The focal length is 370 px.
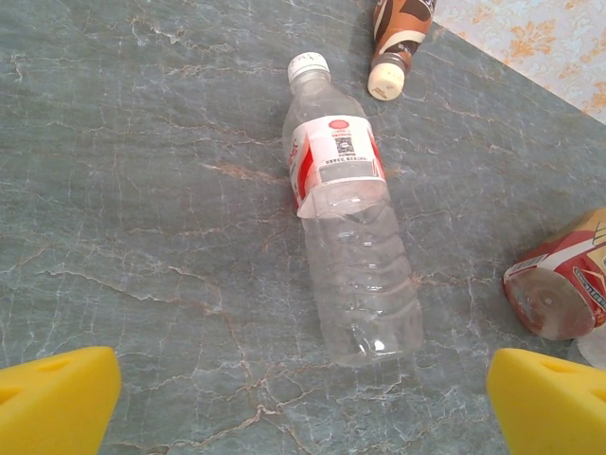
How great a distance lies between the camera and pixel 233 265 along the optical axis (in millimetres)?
250

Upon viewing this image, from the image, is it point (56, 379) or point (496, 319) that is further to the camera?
point (496, 319)

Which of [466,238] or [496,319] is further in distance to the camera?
[466,238]

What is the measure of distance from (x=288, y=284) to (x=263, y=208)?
2.31 inches

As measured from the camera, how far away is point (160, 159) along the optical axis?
0.257m

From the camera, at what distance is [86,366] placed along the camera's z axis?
3.22 inches

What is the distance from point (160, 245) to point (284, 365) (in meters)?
0.110

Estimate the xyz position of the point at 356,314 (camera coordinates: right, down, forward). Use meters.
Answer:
(0.034, 0.051, 0.220)

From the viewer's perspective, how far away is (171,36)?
0.297 meters

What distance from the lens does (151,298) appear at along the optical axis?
0.734 ft

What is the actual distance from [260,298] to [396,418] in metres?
0.125

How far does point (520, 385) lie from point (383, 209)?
16.3 cm

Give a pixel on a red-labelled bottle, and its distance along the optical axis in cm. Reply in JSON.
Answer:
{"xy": [559, 280], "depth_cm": 28.7}

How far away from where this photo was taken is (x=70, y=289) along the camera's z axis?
8.24 inches

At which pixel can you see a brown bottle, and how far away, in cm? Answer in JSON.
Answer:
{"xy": [397, 38], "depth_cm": 34.5}

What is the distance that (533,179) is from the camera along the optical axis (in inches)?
16.25

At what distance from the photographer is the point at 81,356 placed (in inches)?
3.28

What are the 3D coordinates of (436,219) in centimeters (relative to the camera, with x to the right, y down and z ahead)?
(12.4, -0.8, 33.5)

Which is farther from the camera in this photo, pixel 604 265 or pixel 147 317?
pixel 604 265
